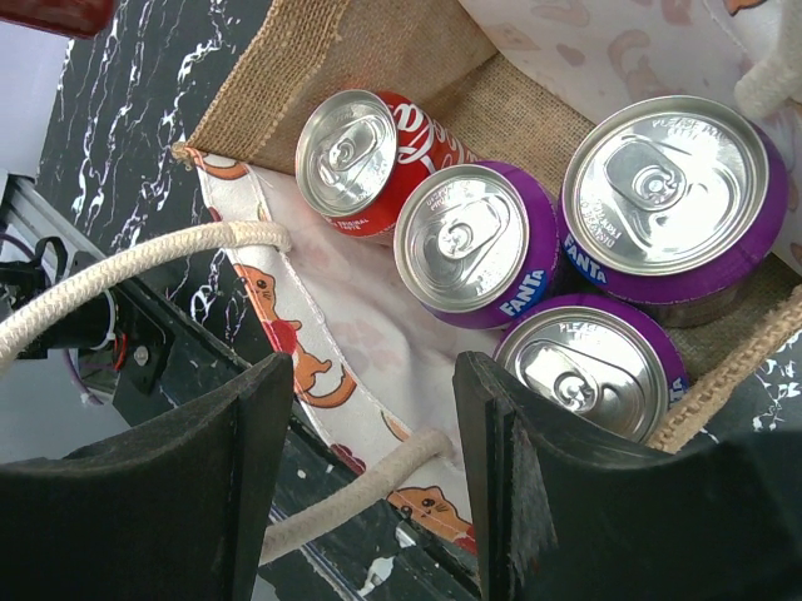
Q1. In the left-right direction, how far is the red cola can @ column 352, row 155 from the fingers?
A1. left by 0.011 m

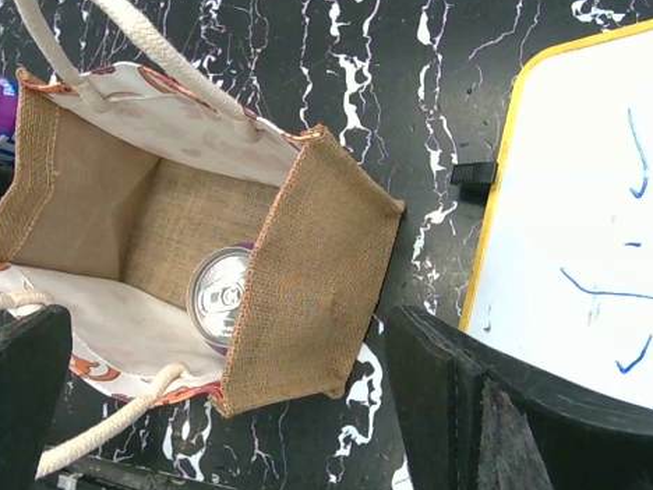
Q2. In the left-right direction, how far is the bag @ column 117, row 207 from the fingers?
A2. left by 0.095 m

